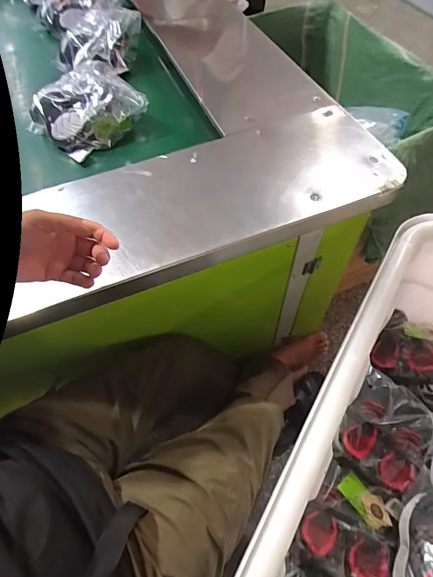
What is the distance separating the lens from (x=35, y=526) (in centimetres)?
34.9

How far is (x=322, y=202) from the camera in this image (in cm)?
58.2

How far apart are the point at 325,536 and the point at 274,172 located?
59.8 cm

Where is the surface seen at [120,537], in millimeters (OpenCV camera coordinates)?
(-108, 281, 402)

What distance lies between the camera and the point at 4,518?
13.68 inches

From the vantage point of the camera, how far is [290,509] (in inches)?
16.37

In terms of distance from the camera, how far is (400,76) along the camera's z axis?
3.389ft

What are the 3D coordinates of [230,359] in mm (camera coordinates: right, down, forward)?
(36, 181, 903)

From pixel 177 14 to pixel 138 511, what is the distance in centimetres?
136.9

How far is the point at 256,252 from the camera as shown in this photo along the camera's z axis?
0.618 m

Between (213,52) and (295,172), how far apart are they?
2.114 feet

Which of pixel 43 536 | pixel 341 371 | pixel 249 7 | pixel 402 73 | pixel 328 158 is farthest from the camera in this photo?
pixel 249 7

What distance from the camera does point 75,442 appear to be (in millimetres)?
510

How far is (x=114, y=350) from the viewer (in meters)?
0.662

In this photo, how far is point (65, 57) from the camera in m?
0.868

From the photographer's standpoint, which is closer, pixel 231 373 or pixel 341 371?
pixel 341 371

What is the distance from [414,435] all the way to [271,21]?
1.280 meters

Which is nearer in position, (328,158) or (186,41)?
(328,158)

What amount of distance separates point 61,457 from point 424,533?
535 mm

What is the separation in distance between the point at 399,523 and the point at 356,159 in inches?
23.78

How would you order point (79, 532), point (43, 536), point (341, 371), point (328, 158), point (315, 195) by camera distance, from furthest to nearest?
point (328, 158)
point (315, 195)
point (341, 371)
point (79, 532)
point (43, 536)

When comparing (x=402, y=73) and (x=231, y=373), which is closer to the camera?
(x=231, y=373)

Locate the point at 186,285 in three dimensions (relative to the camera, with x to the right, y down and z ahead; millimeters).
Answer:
(-55, -6, 657)
